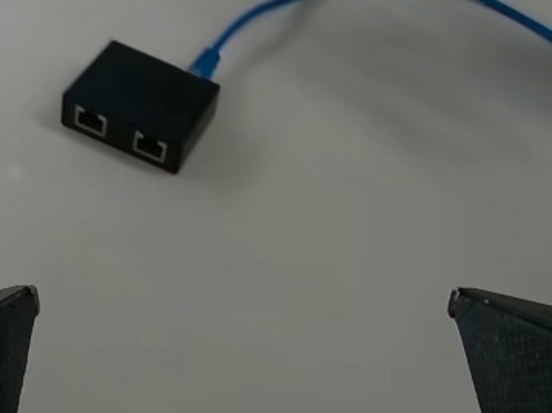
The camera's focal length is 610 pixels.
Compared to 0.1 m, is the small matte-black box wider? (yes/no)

No.

